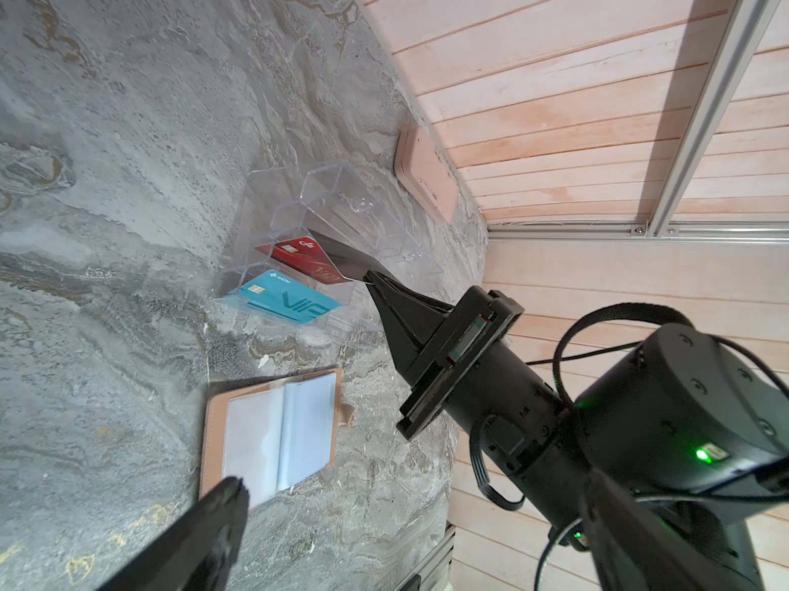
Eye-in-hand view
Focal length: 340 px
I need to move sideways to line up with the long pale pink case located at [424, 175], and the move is 17 mm to the right.
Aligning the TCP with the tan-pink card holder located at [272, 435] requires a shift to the left.
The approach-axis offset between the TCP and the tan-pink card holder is 156 mm.
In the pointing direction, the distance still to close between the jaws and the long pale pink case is 434 mm.
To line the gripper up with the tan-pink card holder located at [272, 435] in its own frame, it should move 125 mm to the left and 155 mm down.
